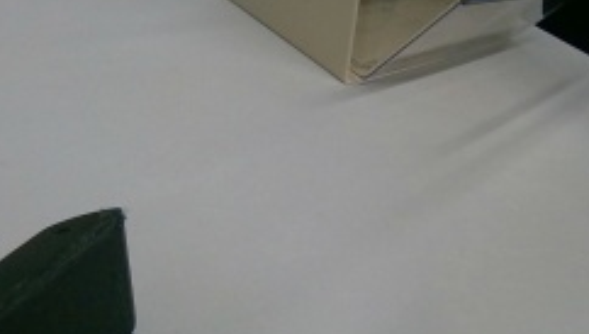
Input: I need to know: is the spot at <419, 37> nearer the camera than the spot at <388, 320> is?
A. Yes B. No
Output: B
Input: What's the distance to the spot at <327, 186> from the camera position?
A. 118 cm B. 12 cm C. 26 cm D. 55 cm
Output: C
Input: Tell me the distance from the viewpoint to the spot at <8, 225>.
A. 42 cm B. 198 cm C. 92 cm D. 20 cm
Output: D
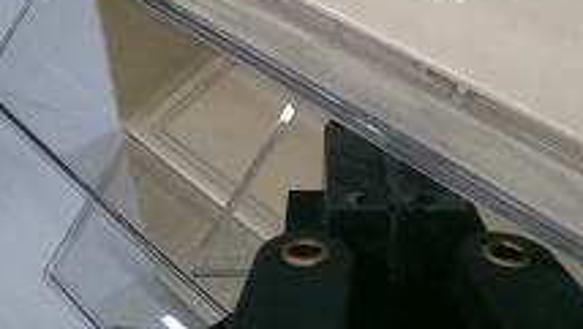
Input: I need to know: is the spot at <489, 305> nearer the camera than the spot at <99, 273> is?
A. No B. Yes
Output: B
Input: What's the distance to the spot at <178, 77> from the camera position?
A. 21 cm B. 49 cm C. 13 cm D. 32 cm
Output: D
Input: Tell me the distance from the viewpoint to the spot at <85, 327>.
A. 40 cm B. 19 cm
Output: A
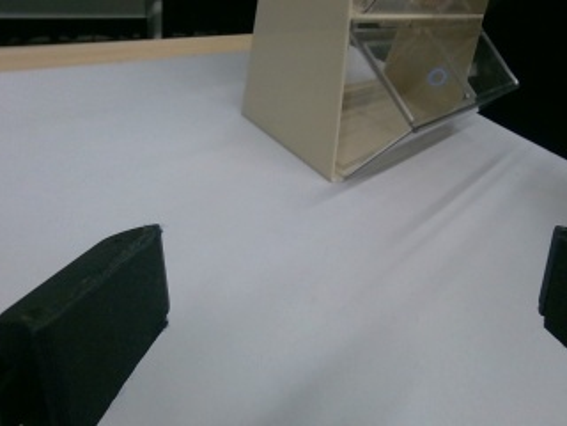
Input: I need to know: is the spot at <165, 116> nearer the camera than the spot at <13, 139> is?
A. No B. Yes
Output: A
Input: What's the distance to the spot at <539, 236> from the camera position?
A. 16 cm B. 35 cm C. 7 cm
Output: B
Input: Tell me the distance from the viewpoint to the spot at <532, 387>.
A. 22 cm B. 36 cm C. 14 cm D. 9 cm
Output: A
